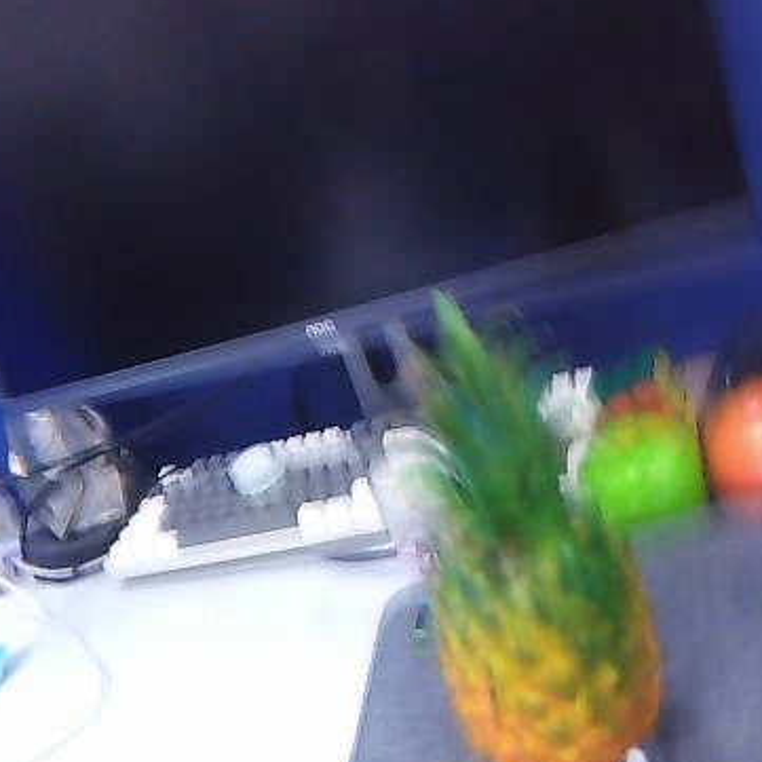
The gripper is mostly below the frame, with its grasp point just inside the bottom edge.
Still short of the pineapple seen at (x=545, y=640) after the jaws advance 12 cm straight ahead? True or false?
true

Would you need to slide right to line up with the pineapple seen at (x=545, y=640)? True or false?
true

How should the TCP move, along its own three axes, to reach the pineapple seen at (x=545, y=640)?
8.6 cm to the right, 21.8 cm down, 22.5 cm forward

